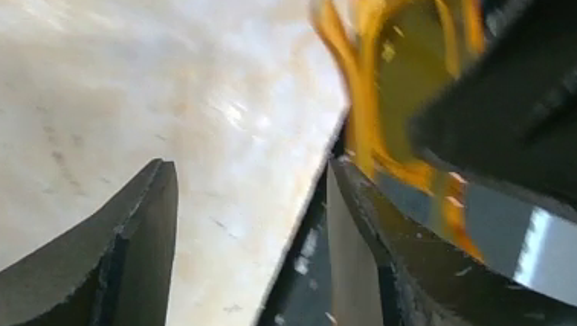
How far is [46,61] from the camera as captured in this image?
8.30 inches

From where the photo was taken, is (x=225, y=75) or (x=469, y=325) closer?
(x=469, y=325)

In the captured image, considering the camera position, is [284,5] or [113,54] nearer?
[113,54]

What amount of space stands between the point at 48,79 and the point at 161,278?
0.372 ft

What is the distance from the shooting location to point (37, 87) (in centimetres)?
20.9

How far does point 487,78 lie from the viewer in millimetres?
154

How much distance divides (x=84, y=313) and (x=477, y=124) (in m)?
0.11

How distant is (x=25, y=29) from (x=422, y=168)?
132 mm

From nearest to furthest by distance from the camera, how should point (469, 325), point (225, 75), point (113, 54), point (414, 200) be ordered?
point (469, 325), point (113, 54), point (225, 75), point (414, 200)

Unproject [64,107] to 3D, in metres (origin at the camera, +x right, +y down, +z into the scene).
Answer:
(-0.074, -0.019, 0.214)

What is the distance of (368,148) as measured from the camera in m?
0.19

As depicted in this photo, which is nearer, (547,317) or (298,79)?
(547,317)

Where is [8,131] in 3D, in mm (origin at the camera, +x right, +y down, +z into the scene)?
(-89, -10, 205)

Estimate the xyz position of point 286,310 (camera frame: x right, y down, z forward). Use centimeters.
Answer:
(-0.1, 5.6, 26.3)

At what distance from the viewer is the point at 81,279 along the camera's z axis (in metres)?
0.08

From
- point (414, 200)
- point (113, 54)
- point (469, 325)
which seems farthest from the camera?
point (414, 200)

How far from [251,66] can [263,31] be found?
15 millimetres

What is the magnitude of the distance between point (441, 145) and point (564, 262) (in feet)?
0.71

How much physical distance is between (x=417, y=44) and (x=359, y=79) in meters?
0.02

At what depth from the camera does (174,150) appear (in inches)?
9.34

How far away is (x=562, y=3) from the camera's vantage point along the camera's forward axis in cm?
13.6

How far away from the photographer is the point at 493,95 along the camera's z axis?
0.502 feet

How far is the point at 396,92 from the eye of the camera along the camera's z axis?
0.18 m
